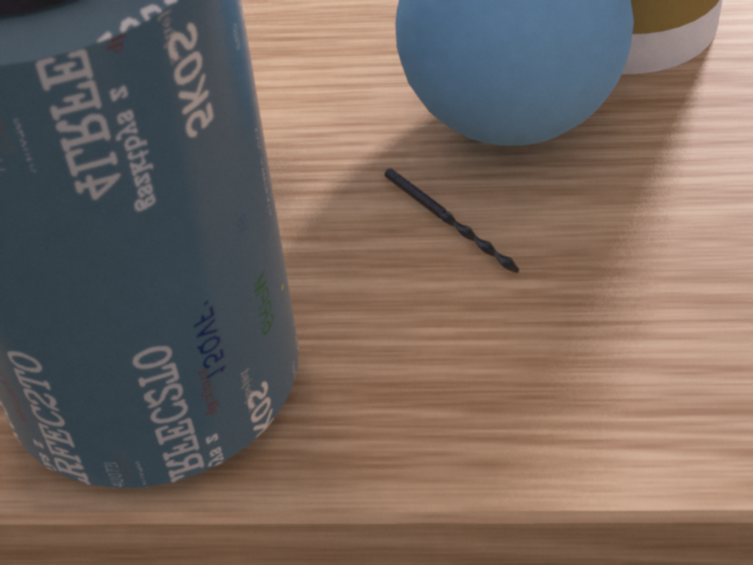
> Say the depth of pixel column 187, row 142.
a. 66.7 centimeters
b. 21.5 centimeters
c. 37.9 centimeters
b.
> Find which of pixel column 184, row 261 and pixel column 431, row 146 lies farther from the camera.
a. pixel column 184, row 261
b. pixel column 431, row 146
b.
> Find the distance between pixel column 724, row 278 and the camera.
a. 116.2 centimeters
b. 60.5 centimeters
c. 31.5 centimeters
c.
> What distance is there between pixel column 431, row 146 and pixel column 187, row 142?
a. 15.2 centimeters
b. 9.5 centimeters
a.
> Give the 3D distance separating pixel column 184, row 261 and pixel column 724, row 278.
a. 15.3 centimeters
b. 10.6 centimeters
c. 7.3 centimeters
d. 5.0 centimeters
a.
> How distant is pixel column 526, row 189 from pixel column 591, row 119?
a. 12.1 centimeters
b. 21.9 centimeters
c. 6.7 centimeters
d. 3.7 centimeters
d.
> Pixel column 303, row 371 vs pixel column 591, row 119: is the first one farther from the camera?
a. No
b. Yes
a.
